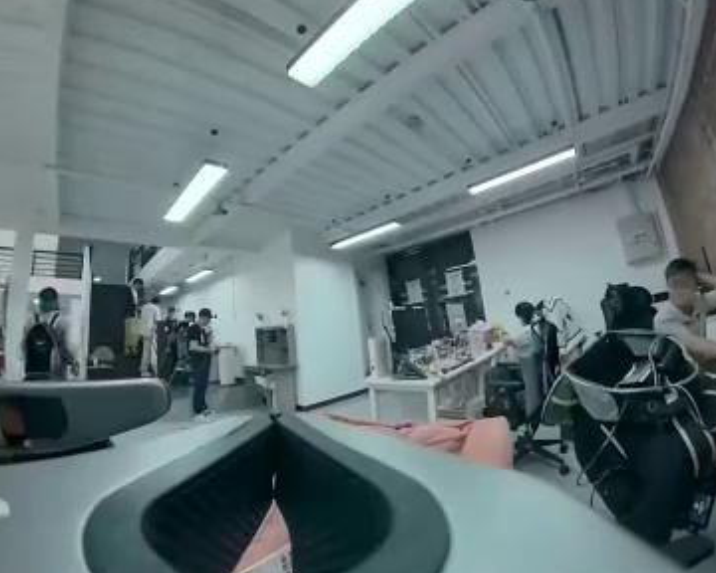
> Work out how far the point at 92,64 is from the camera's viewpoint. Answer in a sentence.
From the lens, the point at 92,64 is about 3.6 feet away.
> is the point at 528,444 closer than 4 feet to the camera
No.
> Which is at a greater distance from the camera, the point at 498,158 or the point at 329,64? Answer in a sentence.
Between the point at 498,158 and the point at 329,64, the more distant from the lens is the point at 498,158.
